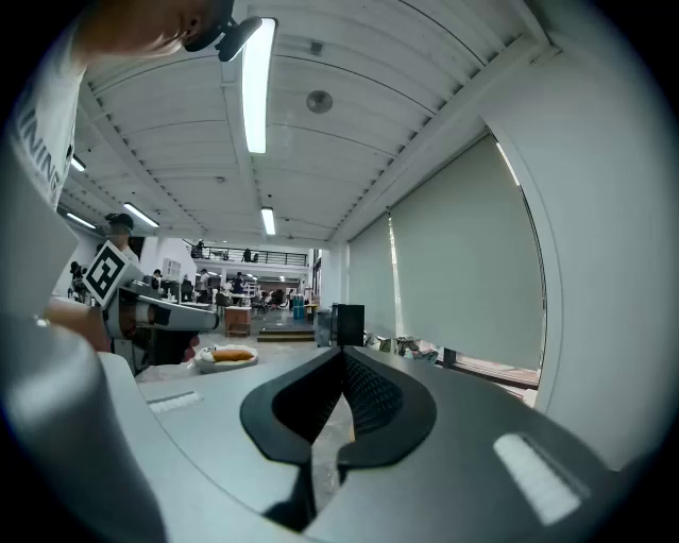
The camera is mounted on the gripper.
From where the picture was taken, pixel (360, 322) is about 2.24 meters away.
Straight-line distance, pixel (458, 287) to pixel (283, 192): 2.90 meters.
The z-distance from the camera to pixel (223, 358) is 1.65 meters.
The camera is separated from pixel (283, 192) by 2.54 meters.
